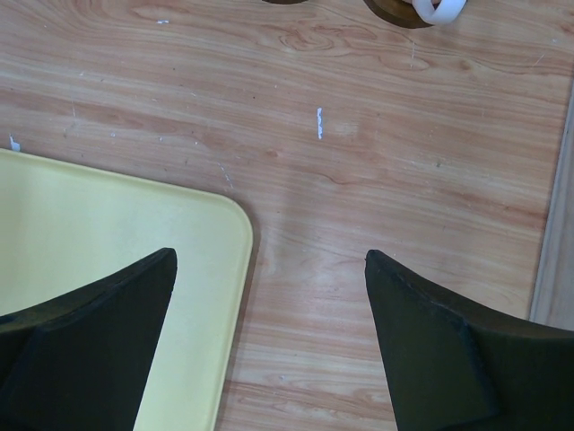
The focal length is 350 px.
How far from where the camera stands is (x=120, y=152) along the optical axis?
0.288 m

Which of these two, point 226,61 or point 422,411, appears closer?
point 422,411

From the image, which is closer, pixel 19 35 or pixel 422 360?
pixel 422 360

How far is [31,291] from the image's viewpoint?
0.925 ft

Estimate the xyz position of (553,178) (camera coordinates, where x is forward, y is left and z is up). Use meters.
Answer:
(0.300, -0.234, 0.030)

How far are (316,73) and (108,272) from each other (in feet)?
0.785

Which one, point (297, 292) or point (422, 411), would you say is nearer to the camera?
point (422, 411)

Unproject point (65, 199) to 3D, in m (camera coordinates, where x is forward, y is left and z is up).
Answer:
(0.283, 0.179, 0.011)

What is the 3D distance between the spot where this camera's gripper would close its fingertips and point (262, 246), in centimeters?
14.3

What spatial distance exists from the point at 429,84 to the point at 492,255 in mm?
156

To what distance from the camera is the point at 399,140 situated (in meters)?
0.296

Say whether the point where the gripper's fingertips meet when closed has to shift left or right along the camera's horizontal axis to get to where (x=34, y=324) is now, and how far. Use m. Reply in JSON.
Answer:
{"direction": "left", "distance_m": 0.045}

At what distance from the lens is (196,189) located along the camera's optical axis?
290 millimetres

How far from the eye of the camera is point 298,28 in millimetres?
293

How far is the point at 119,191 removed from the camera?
285mm

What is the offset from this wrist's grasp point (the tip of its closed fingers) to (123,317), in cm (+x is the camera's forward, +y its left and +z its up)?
(-4.7, 4.1, -1.1)

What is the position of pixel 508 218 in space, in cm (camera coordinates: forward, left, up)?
(29.8, -19.3, -0.5)

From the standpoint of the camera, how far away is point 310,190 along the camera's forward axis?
0.960 feet

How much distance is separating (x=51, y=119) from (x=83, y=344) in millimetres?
273

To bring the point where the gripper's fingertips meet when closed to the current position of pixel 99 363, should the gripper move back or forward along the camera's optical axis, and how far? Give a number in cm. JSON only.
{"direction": "back", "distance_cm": 6.0}

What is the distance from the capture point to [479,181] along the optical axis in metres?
0.298

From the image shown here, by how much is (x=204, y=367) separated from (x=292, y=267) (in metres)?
0.110

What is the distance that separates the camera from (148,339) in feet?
0.395

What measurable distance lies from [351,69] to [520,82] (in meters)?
0.149

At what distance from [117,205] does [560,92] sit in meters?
0.390
